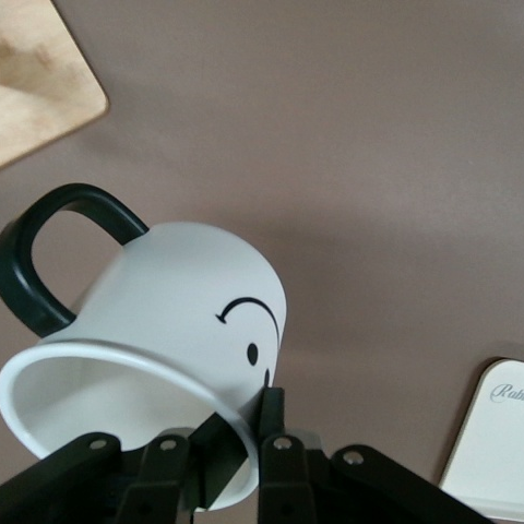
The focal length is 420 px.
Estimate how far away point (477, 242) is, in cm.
49.0
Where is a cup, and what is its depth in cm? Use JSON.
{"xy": [170, 343], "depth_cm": 12.8}
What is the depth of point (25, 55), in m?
0.366
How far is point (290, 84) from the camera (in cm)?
41.9
